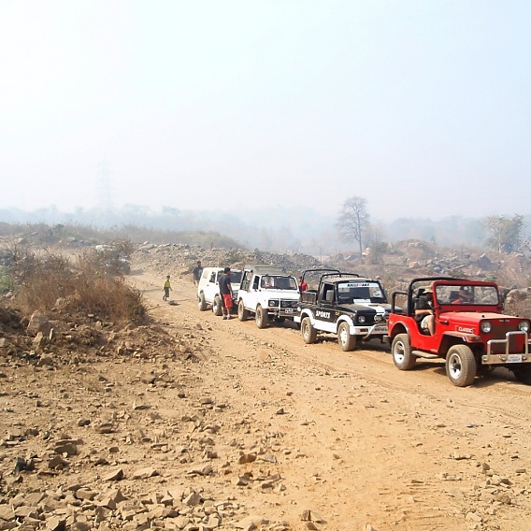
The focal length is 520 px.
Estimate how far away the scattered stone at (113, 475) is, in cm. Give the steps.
Edge pixels: (103, 481), (123, 471)
Real span ≈ 21.9 cm
Span in the image = √((123 − 103)² + (481 − 471)²) = 22 px
Distance = focal length × real span / span in the image = 520 × 21.9 / 22 = 517.6 cm
